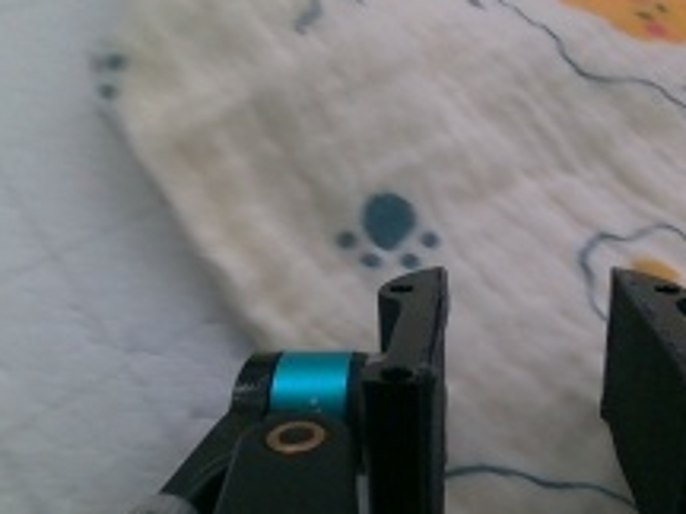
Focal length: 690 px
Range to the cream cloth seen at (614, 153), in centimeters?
Looks like 14 centimeters.

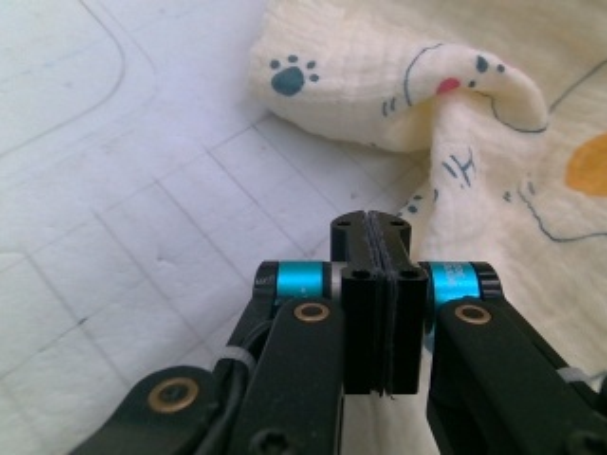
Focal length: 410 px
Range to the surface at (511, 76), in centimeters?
Looks like 12 centimeters.

